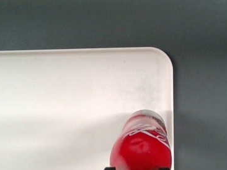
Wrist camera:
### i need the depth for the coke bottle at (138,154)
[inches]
About 6.4 inches

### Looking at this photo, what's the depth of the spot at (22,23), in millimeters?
About 384 millimeters

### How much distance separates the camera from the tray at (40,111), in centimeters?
About 38.4 centimeters

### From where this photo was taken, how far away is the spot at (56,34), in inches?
About 14.8 inches

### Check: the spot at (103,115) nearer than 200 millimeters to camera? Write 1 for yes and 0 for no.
0

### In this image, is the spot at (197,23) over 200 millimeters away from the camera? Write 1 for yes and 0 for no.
1

